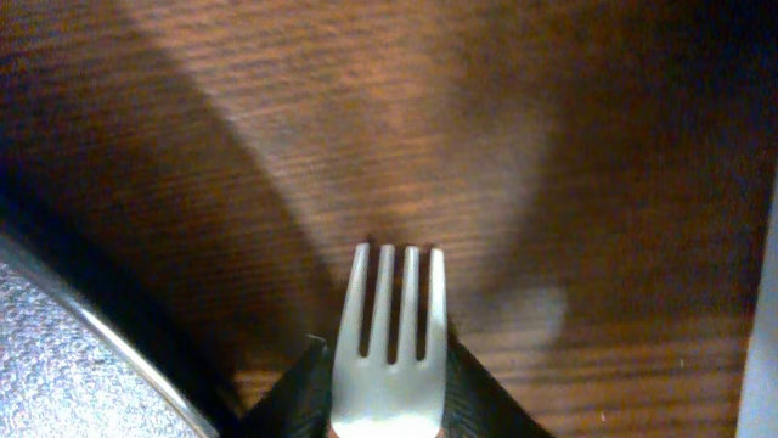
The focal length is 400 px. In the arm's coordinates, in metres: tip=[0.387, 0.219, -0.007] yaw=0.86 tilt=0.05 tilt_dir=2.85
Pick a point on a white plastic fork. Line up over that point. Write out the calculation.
White plastic fork: pixel (387, 394)
Going straight down, the gripper lands at: (384, 363)
Offset right in the image ≈ 0.000 m
Offset up in the image ≈ 0.004 m
Image right, in the arm's axes = (cos(yaw), sin(yaw)) = (cos(0.86), sin(0.86)) = (0.652, 0.758)
Image up, in the arm's axes = (-sin(yaw), cos(yaw)) = (-0.758, 0.652)
Move = offset right * image right + offset up * image up = 0.000 * (0.652, 0.758) + 0.004 * (-0.758, 0.652) = (-0.003, 0.003) m
Goal = tip + move = (0.387, 0.219) + (-0.003, 0.003) = (0.384, 0.222) m
Length of the move = sqrt((-0.003)^2 + 0.003^2) = 0.004 m
Lined up before the move (within 0.02 m)? 0.004 < 0.02, so yes
